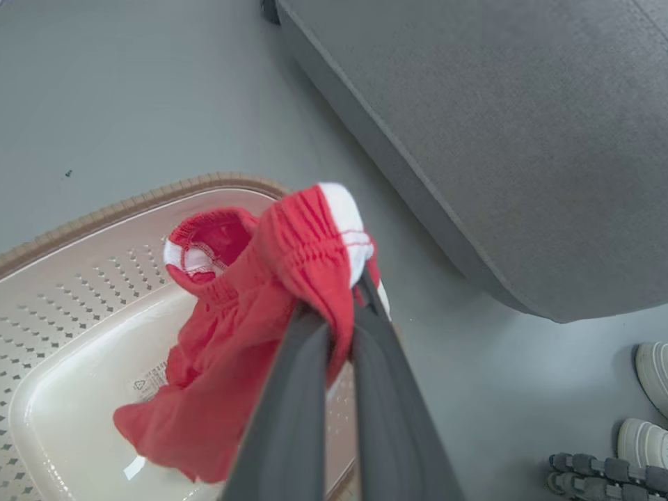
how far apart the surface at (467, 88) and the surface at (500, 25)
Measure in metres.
0.051 m.
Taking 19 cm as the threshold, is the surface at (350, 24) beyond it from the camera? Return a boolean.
True
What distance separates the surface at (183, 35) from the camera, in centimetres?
48.6 cm.
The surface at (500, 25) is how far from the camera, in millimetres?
242 mm.
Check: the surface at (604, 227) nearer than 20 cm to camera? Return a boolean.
False
